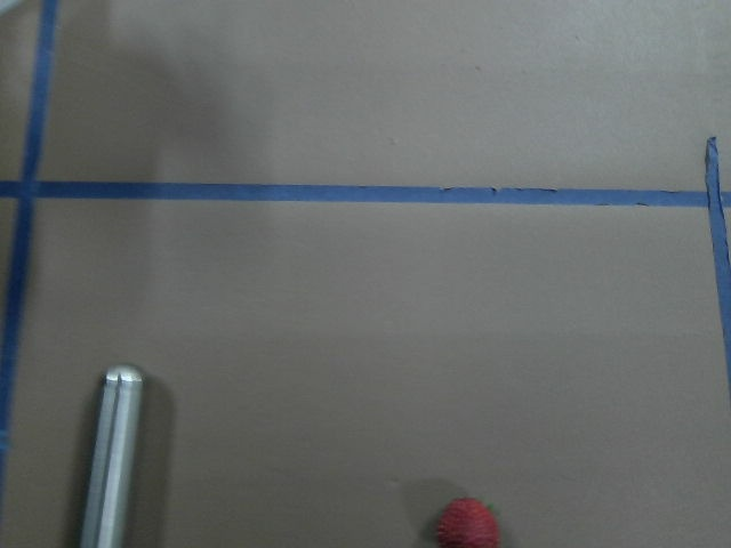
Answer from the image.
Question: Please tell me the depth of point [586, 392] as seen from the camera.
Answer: approx. 29.4 centimetres

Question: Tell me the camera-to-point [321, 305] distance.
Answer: approx. 29.4 centimetres

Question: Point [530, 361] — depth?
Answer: approx. 29.5 centimetres

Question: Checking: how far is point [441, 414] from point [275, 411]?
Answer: approx. 8.9 centimetres

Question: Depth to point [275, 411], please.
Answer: approx. 28.3 centimetres

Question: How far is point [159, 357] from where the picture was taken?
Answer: approx. 28.4 centimetres

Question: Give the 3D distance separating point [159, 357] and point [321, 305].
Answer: approx. 9.1 centimetres

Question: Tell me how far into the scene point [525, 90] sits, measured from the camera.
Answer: approx. 32.2 centimetres

